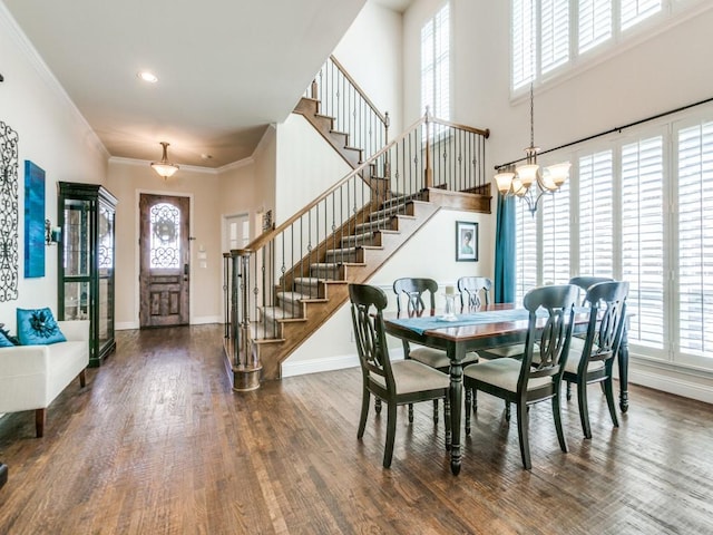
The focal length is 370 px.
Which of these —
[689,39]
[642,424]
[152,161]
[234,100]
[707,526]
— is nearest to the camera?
[707,526]

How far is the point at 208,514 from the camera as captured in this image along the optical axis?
1769 mm

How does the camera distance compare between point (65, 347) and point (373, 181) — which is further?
point (373, 181)

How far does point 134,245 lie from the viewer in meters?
6.73

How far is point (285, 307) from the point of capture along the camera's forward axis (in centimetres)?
454

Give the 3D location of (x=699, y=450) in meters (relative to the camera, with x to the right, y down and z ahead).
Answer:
(2.20, 1.17, 2.35)

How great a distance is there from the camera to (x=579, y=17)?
4.18 metres

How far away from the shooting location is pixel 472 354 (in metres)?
3.11

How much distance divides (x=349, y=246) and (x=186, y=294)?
3829 mm

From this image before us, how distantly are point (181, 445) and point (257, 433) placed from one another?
0.50 metres

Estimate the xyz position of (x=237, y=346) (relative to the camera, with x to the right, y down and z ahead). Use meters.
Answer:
(-1.21, 0.80, 3.73)

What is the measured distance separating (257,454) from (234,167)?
5935 millimetres

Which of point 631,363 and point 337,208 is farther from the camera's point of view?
point 337,208

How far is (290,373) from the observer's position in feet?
12.9

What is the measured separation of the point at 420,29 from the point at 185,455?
7.67m

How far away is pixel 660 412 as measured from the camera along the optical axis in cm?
295

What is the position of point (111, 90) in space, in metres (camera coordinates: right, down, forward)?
(-2.73, -1.97, 4.09)

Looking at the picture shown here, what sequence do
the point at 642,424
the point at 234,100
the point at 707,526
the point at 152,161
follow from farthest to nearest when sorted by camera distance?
1. the point at 152,161
2. the point at 234,100
3. the point at 642,424
4. the point at 707,526

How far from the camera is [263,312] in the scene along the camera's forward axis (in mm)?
4488

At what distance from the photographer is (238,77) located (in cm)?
385

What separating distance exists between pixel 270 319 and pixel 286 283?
1213 millimetres

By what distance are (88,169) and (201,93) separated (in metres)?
2.43

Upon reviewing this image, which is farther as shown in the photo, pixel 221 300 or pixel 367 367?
pixel 221 300
